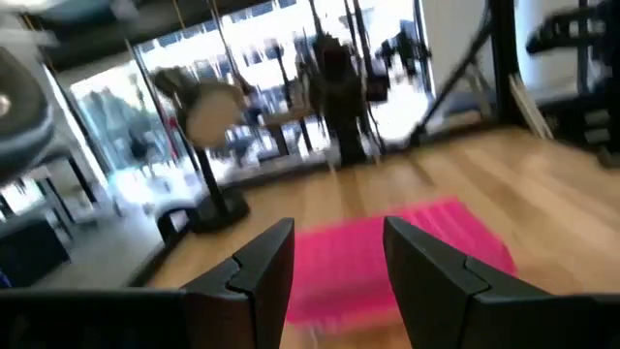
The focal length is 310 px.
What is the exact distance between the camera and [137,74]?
3.953 m

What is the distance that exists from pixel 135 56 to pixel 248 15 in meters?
1.629

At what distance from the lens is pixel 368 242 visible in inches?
12.64

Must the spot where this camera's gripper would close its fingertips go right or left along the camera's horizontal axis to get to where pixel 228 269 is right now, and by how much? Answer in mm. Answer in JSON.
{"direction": "left", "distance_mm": 29}

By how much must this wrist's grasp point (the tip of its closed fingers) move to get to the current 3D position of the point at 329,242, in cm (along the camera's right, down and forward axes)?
(0.9, 5.2, 23.3)

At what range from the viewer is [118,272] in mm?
2423

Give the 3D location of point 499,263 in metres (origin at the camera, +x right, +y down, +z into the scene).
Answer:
(0.156, 0.071, 0.259)

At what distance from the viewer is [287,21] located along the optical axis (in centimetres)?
358.2

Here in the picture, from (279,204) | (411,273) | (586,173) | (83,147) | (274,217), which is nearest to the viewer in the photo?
(411,273)

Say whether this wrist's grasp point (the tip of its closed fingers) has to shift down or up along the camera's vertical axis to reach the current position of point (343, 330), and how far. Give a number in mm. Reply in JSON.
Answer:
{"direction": "down", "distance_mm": 127}

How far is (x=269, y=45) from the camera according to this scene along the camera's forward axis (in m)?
3.695

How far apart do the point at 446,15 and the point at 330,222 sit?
354.4cm

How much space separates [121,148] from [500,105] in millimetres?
4597

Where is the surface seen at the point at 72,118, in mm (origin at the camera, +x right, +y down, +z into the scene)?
(-2896, -715, 3741)

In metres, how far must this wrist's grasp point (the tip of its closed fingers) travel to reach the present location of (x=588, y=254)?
0.340

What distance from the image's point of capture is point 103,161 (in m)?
4.088

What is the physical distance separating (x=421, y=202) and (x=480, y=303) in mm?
469

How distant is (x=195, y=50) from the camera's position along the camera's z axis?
392.5cm

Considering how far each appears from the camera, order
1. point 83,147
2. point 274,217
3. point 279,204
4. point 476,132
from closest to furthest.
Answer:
point 274,217 < point 279,204 < point 476,132 < point 83,147

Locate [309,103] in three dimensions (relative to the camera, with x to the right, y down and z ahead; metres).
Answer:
(-0.005, -0.138, 0.580)

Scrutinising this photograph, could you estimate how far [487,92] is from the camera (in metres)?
0.725

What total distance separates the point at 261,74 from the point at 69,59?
2593 mm

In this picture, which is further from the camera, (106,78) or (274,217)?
(106,78)

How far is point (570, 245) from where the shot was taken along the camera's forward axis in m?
0.329

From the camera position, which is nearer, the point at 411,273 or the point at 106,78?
the point at 411,273

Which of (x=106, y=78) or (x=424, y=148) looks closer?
(x=424, y=148)

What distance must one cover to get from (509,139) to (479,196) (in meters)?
0.255
